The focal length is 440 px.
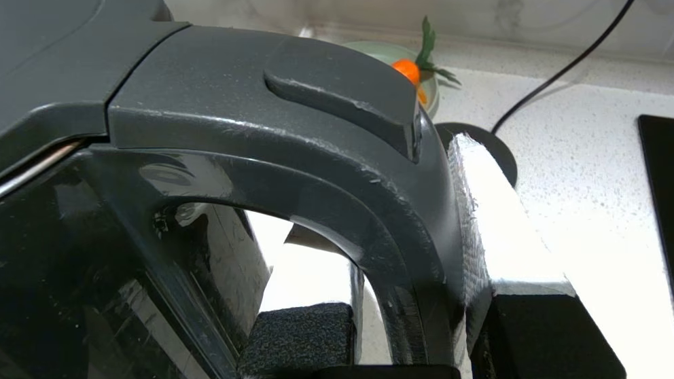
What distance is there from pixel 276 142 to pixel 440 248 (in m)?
0.035

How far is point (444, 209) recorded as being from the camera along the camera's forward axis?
0.085 metres

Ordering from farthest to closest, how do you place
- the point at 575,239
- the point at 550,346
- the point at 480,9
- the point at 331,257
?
the point at 480,9, the point at 575,239, the point at 331,257, the point at 550,346

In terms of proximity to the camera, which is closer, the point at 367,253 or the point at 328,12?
the point at 367,253

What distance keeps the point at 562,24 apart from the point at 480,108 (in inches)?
5.95

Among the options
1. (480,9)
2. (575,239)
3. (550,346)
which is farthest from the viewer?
(480,9)

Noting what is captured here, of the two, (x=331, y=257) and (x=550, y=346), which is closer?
(x=550, y=346)

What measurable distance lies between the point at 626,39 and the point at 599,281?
0.335 m

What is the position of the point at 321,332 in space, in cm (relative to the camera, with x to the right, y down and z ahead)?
(-0.2, 2.4, 7.7)

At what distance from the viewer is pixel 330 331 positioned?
7.7 cm

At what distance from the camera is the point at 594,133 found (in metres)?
0.546

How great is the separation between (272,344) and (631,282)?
1.534 feet

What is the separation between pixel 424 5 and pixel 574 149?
274mm

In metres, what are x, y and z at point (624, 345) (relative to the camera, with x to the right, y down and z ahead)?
(0.263, 0.143, 0.389)

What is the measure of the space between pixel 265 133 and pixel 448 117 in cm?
54.2

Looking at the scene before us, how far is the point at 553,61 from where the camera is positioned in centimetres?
59.3

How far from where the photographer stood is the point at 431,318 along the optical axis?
88 millimetres

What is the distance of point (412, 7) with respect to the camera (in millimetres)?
595

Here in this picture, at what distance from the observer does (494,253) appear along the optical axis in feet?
0.272

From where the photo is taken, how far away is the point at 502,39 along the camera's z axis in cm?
59.7

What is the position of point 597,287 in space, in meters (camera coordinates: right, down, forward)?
(0.259, 0.097, 0.424)

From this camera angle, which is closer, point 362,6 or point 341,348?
point 341,348

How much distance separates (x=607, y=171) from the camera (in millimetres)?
507
